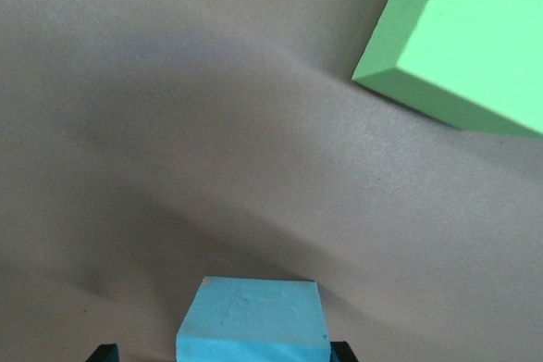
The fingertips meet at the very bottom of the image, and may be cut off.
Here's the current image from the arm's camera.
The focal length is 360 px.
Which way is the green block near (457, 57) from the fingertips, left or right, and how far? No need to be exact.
Roughly 7cm to the right for the green block near (457, 57).
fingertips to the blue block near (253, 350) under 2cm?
no
